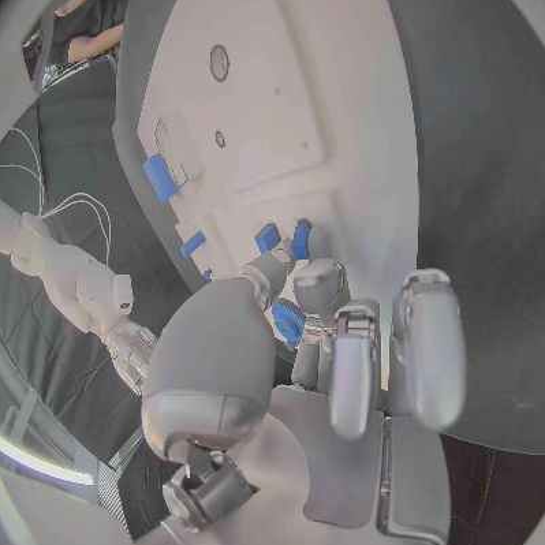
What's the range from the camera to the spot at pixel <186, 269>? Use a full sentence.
The z-distance from the camera to the spot at pixel <186, 269> is 23.7 inches.
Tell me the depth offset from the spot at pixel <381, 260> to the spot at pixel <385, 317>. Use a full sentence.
Depth-wise, the spot at pixel <385, 317> exceeds the spot at pixel <381, 260> by 0.8 inches.
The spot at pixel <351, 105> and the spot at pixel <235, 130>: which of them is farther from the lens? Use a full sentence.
Between the spot at pixel <235, 130> and the spot at pixel <351, 105>, the one that lies farther from the camera is the spot at pixel <235, 130>.
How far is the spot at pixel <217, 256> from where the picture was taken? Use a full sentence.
Measured from the camera, the spot at pixel <217, 256> is 11.1 inches away.
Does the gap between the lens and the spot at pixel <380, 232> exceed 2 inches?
Yes
